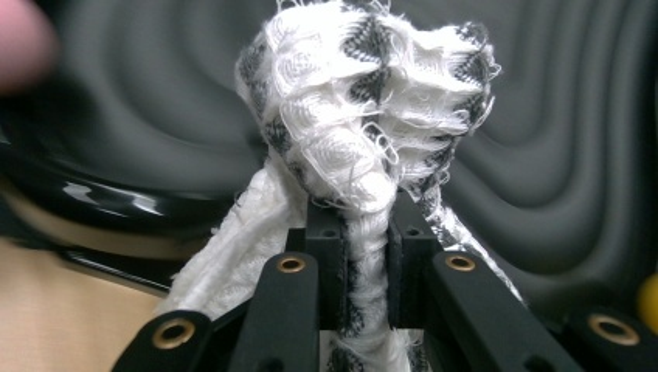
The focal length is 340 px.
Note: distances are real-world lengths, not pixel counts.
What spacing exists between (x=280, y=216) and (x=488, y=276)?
57 mm

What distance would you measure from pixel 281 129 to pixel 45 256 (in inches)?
6.85

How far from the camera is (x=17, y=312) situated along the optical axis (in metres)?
0.161

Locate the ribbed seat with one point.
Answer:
(557, 117)

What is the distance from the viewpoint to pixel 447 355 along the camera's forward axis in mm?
67

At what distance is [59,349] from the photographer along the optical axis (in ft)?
0.517

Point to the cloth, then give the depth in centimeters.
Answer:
[365,101], 8.5 centimeters

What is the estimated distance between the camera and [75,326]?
0.164 meters

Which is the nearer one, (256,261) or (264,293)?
(264,293)

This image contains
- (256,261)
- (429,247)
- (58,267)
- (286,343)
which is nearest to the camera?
(286,343)

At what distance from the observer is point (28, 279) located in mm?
169

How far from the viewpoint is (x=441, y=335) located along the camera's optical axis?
0.228 ft

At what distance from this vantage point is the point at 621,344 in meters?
0.052

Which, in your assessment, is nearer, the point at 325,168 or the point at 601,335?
the point at 601,335

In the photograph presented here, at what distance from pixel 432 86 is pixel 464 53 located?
0.013 meters

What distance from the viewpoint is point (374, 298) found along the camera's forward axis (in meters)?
0.086

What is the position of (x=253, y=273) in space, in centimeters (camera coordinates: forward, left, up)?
(9.8, 2.2, -2.6)

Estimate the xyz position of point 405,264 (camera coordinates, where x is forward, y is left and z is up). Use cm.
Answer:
(7.7, -1.8, -1.8)

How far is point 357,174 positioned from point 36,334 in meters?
0.179
